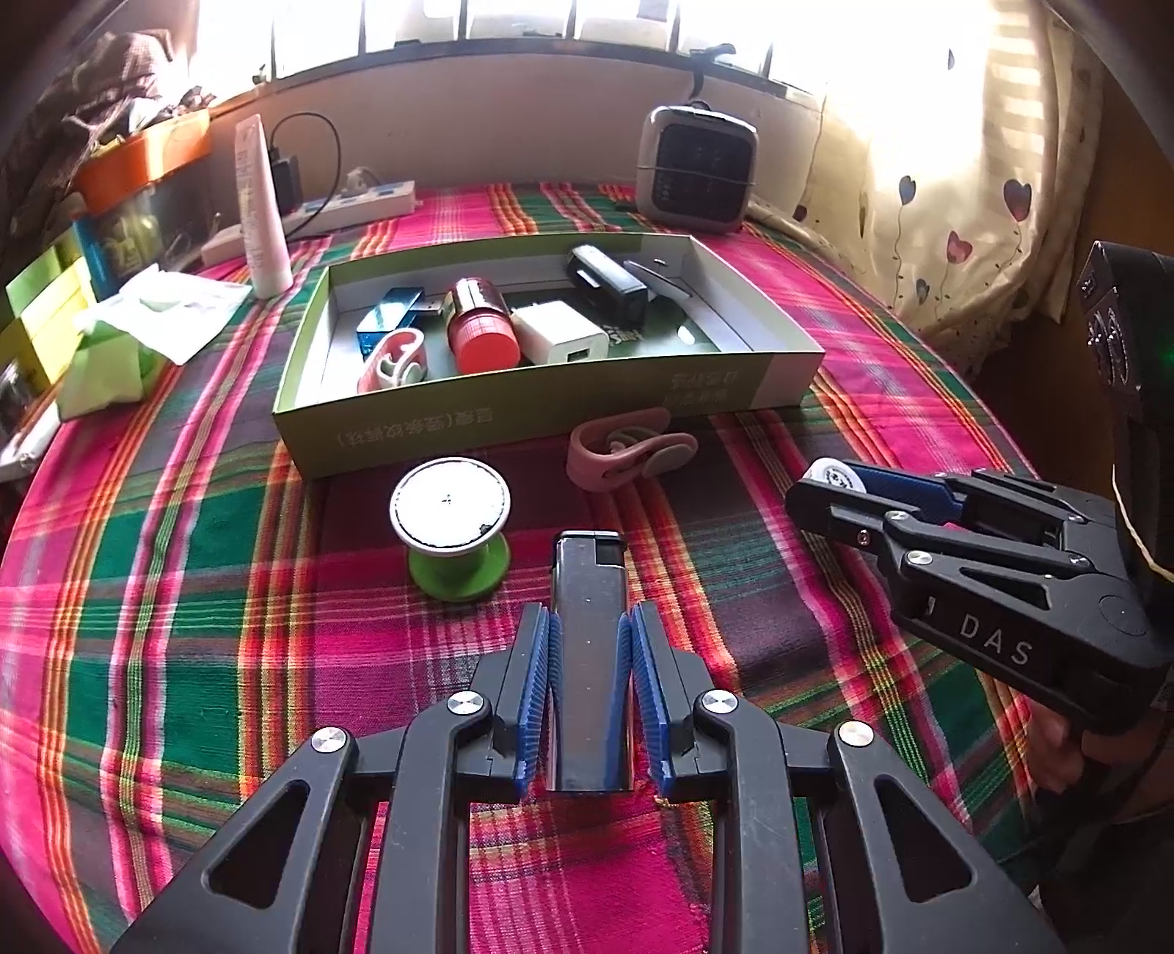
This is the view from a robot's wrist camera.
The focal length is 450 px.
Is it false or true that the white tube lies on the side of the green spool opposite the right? True.
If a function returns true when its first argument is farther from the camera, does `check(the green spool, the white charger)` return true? No.
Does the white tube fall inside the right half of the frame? No.
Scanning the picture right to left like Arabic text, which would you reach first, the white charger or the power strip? The white charger.
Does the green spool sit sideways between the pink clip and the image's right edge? No.
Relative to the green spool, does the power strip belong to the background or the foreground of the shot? The background.
